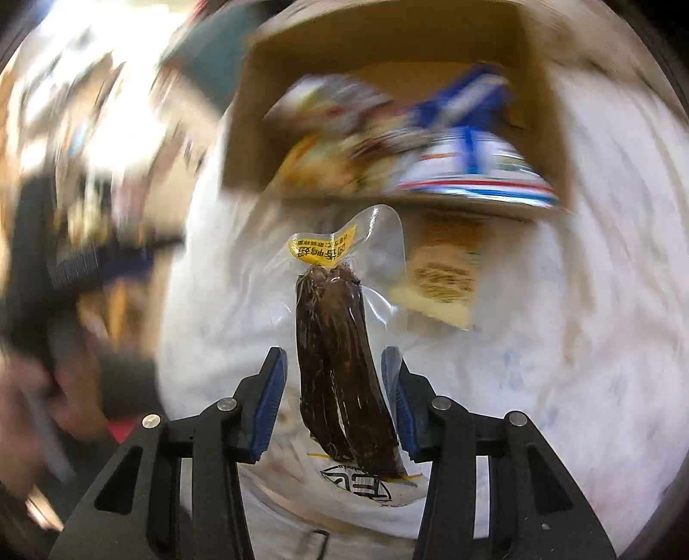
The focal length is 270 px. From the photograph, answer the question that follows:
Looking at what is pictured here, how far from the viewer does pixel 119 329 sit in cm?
110.3

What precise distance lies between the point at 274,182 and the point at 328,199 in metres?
0.060

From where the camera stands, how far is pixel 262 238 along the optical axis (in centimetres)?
29.3

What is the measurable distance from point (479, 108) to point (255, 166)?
225 mm

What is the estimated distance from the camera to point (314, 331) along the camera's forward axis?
0.101 m

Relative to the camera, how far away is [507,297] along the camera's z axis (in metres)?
0.175

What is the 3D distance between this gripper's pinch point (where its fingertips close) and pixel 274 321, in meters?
0.128

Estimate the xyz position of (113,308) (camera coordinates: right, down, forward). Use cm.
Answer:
(-122.7, 12.3, 110.2)

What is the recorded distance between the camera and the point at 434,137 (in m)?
0.191

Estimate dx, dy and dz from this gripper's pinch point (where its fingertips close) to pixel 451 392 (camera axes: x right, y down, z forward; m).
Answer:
(0.087, 0.042, 0.043)

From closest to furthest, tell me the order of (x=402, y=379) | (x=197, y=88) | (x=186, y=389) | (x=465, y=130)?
1. (x=402, y=379)
2. (x=465, y=130)
3. (x=186, y=389)
4. (x=197, y=88)

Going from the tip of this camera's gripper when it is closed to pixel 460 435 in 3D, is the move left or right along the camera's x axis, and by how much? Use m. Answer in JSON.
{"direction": "right", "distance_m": 0.034}

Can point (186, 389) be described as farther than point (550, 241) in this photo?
Yes

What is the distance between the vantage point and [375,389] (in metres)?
0.092

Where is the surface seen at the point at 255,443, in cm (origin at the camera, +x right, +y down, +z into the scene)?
(-2.3, 4.6, 6.5)

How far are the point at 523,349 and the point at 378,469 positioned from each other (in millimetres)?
144

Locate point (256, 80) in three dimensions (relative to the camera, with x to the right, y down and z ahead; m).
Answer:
(-0.083, -0.221, 0.213)

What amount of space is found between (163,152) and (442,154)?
106.83 inches

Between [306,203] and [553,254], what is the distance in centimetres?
25.2

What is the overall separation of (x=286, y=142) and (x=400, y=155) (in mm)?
146

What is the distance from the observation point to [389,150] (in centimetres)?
21.6

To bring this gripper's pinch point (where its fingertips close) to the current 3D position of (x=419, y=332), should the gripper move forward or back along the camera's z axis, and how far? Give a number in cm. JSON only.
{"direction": "forward", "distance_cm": 6.9}

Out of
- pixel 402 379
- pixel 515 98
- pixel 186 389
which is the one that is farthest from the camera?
pixel 186 389

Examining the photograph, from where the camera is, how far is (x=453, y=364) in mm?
179

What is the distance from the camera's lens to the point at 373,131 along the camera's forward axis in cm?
22.5

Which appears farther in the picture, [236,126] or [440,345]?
[236,126]
